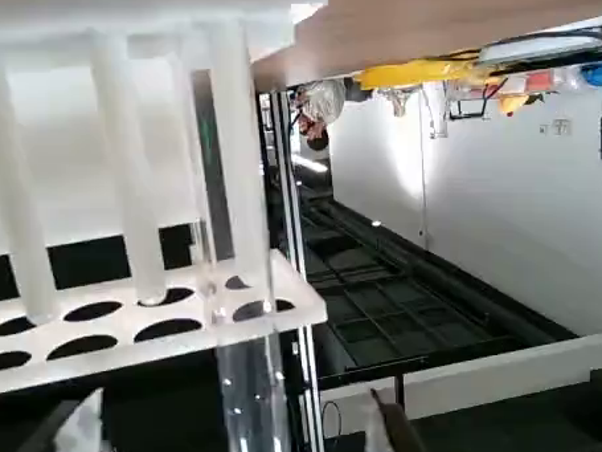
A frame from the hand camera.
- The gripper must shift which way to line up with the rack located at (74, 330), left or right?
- Left.
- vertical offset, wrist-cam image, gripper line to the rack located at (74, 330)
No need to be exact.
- Up by 2 cm.
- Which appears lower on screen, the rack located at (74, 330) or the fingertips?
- The fingertips.
